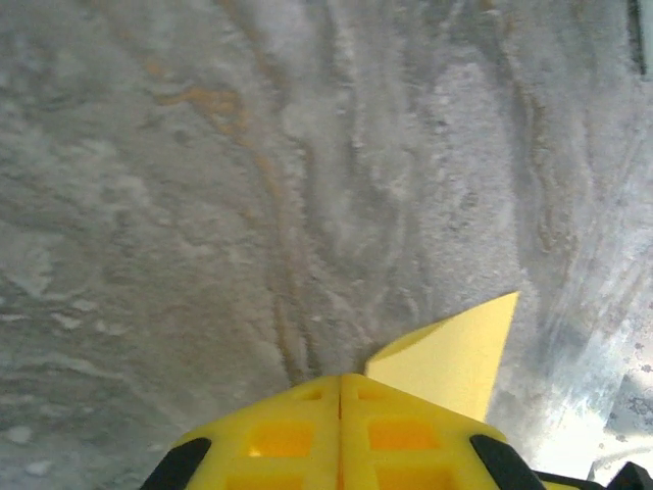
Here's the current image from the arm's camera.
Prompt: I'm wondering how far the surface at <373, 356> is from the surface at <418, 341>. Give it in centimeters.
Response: 2.2 cm

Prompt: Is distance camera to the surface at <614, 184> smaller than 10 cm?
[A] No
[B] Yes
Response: [A]

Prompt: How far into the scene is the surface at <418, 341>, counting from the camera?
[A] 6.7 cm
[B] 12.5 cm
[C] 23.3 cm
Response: [B]

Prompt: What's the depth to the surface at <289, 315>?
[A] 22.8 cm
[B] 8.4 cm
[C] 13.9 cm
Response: [B]

